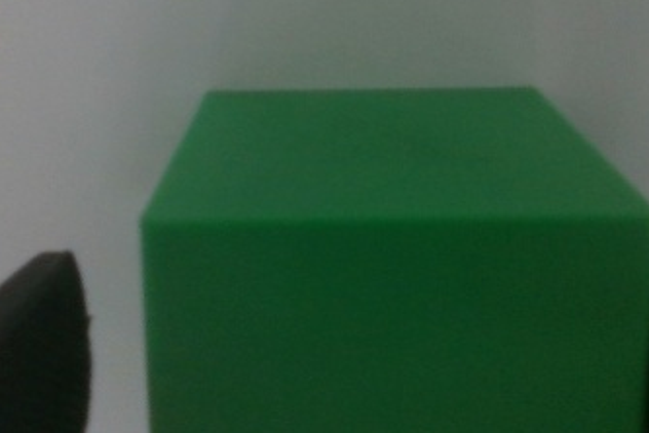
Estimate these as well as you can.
What is the depth value of the green cube near (396, 254)? No need to be exact.
Answer: Approximately 10 cm
Report the horizontal and vertical correction that brings the gripper in line with the green cube near (396, 254). No need to be exact.
Answer: Right 0 cm, then up 2 cm
